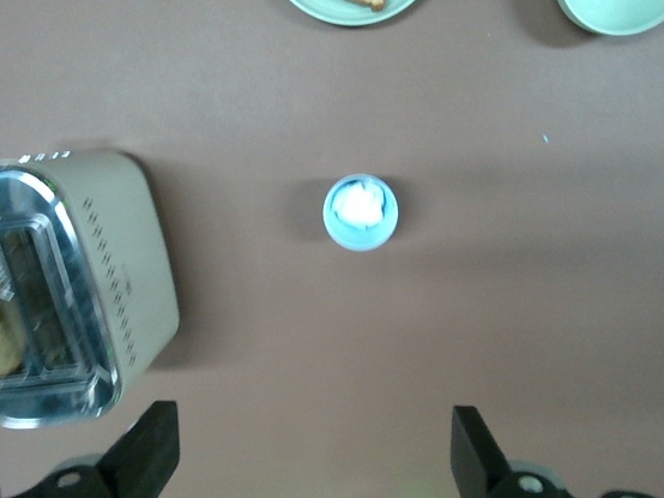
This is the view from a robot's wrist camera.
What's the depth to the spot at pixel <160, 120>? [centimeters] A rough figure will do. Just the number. 55
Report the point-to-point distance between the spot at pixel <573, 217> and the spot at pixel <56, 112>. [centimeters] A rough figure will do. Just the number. 62
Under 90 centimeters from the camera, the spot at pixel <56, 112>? yes
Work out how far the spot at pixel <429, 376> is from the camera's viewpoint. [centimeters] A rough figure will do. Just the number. 61
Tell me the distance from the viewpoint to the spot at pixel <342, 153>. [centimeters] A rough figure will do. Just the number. 54
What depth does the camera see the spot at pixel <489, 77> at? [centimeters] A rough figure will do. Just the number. 51
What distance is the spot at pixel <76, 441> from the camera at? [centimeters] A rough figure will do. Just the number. 67
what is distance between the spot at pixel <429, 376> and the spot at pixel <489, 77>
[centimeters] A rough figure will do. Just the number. 38
